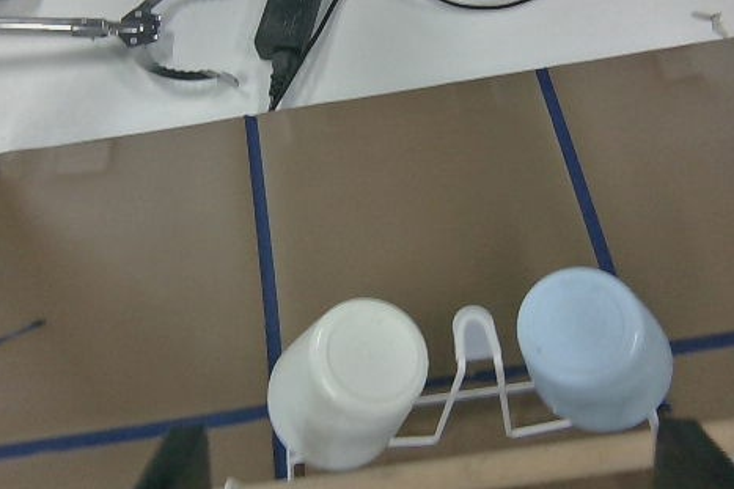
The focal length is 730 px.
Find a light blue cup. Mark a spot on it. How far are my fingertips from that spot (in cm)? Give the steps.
Where the fingertips would meet: pixel (427, 437), depth ≈ 16.0 cm
Light blue cup: pixel (596, 351), depth ≈ 37.4 cm
Forward = object depth - fingertip depth = 37.4 - 16.0 = 21.4 cm
Right of the fingertips ≈ 10.2 cm
Down from the fingertips ≈ 3.3 cm
Distance = √(forward² + right² + down²) = √(21.4² + 10.2² + 3.3²) = 23.9 cm
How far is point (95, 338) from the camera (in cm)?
50.3
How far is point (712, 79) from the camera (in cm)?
53.8
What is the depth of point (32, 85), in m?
0.61
